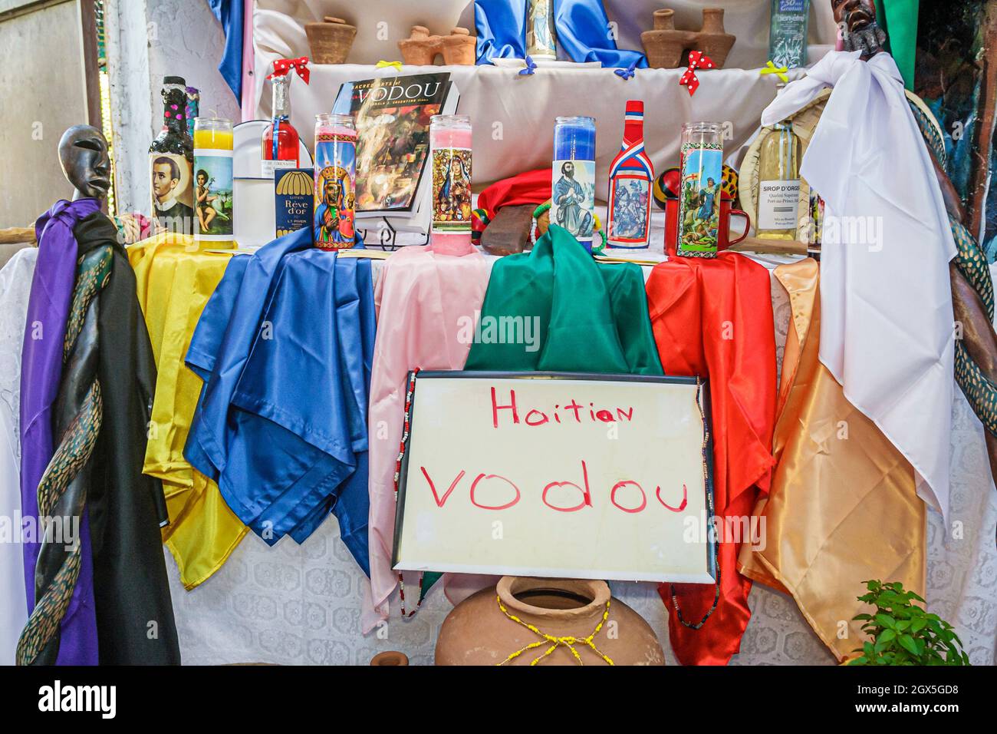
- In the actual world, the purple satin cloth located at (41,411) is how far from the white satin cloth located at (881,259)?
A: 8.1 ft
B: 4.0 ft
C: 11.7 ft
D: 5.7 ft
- B
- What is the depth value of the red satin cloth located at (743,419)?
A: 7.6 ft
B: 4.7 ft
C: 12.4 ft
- B
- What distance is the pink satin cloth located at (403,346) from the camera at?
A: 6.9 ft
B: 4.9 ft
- B
